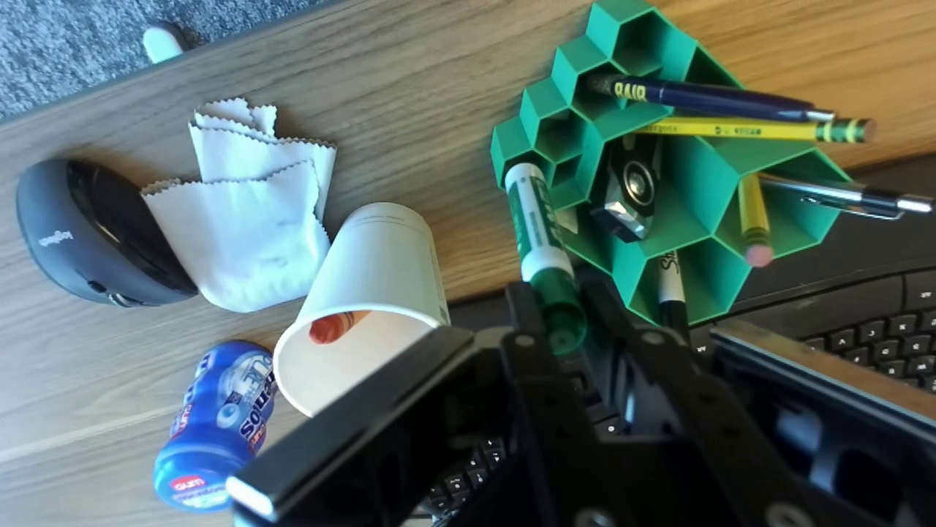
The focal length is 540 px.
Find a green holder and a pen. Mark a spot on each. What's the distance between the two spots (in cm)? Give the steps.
Green holder: pixel (693, 182), depth ~ 24.1 cm
Pen: pixel (536, 220), depth ~ 20.0 cm
Difference across the image ~ 7.9 cm
Depth difference = 24.1 - 20.0 = 4.1 cm
Straight-line distance = sqrt(difference across the image**2 + depth difference**2) = sqrt(7.9**2 + 4.1**2) = 8.9 cm
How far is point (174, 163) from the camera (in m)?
0.292
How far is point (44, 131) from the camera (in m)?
0.278
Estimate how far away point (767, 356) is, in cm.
11.7
